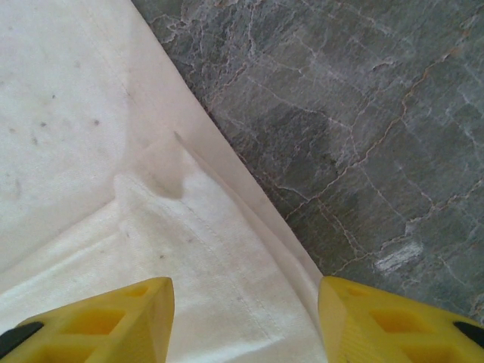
**Question:** What's the fingertip-to-target distance if the target is the cloth located at (x=125, y=189)? Tell me briefly.
**Answer:** Estimated at 66 millimeters.

